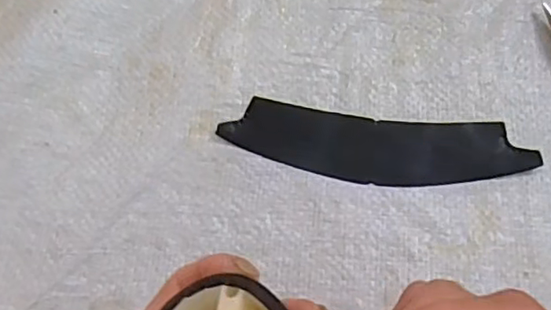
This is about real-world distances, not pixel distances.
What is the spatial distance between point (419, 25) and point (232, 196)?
5.44 inches

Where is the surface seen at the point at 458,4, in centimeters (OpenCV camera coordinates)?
(10.3, -8.5, 32.8)

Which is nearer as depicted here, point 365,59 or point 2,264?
point 2,264

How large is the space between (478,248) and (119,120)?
187 millimetres

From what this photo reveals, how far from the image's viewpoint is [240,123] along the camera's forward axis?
0.307 m

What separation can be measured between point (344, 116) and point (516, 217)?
96 mm

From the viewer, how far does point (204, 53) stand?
0.315 m

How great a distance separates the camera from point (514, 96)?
1.023 ft

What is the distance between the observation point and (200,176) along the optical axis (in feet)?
0.988

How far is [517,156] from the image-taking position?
0.301m

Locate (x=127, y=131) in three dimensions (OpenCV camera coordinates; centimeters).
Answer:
(-7.5, -1.3, 30.7)

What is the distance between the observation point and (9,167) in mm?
296

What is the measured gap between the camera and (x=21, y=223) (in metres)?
0.293

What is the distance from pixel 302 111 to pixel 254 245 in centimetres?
7.2

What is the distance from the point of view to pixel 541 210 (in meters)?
0.296

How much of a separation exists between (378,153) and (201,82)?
0.098 meters

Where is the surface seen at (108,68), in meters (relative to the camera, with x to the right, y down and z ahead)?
(-0.089, -0.047, 0.317)

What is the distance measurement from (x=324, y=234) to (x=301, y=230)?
1.1 cm

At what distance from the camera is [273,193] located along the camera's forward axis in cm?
30.0
